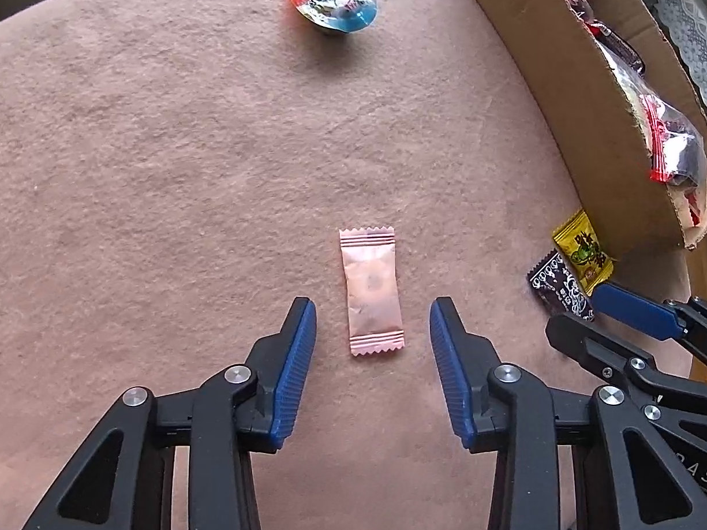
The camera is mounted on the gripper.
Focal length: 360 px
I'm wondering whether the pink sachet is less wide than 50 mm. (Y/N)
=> Y
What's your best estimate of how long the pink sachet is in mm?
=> Looks like 50 mm.
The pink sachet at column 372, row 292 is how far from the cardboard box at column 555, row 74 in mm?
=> About 155 mm apart.
